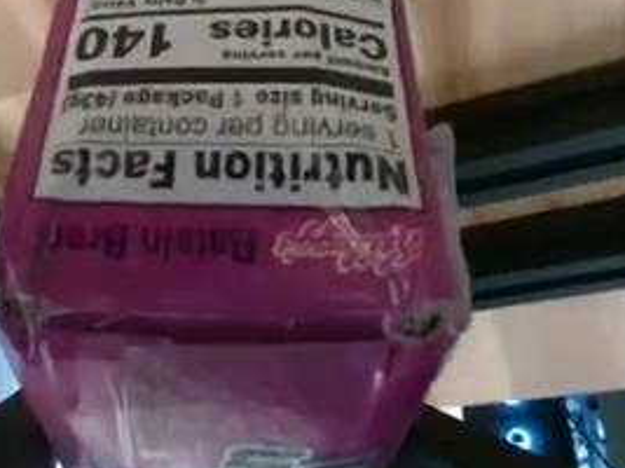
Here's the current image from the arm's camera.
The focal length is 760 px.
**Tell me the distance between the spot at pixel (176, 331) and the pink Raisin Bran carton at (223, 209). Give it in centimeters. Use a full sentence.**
The actual distance between the spot at pixel (176, 331) and the pink Raisin Bran carton at (223, 209) is close to 1.2 centimetres.

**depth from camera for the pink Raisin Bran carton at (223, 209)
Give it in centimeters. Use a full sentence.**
The pink Raisin Bran carton at (223, 209) lies at roughly 6.8 centimetres from the camera.

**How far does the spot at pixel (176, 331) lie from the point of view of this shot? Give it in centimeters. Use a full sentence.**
The distance between the lens and the spot at pixel (176, 331) is 6.4 centimetres.

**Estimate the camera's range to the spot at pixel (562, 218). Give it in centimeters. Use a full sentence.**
The spot at pixel (562, 218) is at a depth of 24.4 centimetres.

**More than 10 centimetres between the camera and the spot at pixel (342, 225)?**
no

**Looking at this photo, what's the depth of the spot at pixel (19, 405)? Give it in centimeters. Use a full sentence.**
From where the picture was taken, the spot at pixel (19, 405) is about 9.0 centimetres away.

